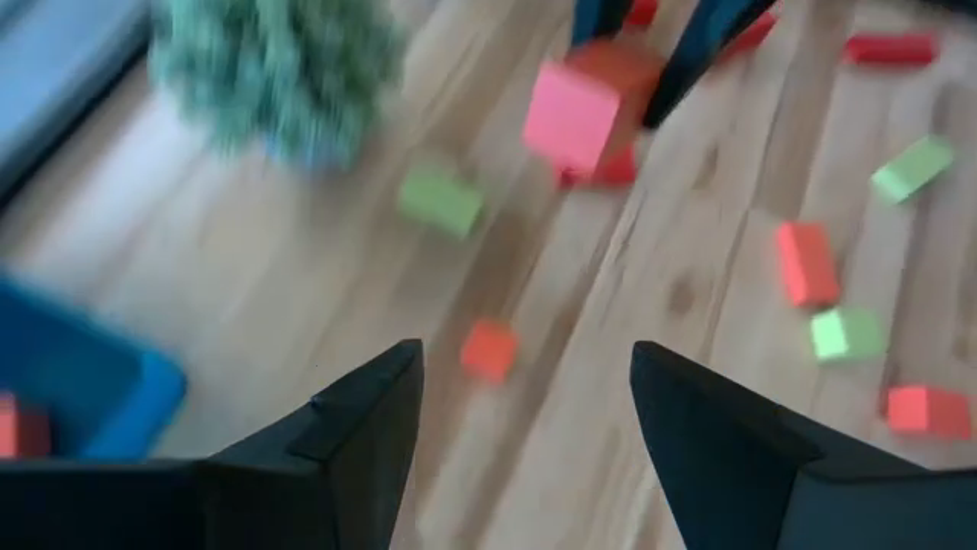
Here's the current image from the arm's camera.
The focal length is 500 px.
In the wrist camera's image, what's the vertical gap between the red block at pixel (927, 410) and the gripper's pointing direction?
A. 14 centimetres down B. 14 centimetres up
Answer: A
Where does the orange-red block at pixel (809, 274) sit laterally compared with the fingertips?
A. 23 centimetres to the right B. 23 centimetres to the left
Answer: A
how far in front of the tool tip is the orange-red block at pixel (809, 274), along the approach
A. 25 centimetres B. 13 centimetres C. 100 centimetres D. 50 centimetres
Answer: A
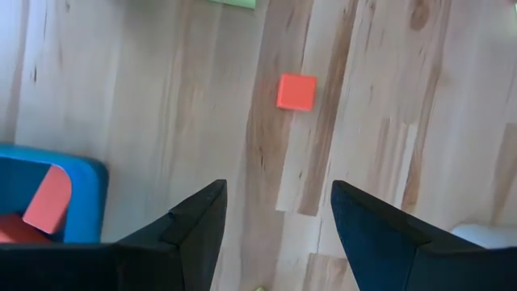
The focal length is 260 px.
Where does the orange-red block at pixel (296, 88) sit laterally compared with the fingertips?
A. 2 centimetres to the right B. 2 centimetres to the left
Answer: A
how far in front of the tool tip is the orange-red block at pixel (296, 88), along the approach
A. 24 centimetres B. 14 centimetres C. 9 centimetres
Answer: B
